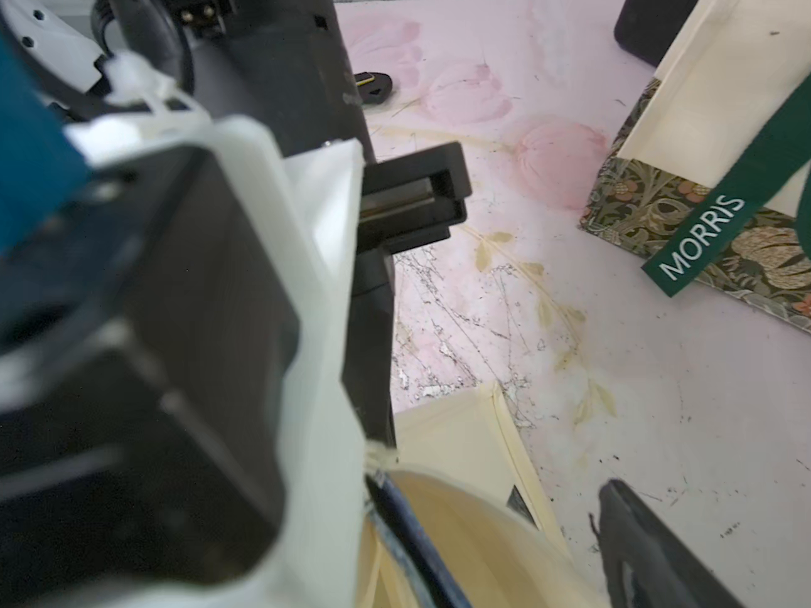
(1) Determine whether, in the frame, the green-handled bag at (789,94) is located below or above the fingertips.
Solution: above
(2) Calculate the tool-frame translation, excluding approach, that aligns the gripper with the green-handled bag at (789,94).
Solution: right: 21.5 centimeters, up: 6.1 centimeters
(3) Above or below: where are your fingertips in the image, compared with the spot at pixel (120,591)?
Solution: above
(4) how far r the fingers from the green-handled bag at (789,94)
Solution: 31.2 centimeters
